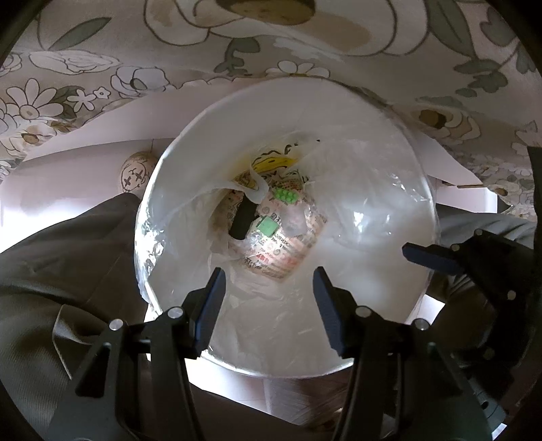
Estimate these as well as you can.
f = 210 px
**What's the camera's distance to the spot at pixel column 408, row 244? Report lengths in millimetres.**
140 mm, roughly.

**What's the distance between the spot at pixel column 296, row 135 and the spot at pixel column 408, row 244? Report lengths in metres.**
Around 0.134 m, point to point.

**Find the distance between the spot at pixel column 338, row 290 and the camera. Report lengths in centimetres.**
The depth is 9.2 cm.

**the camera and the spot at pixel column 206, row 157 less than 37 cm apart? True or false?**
true

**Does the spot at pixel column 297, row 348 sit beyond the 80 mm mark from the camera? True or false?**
true

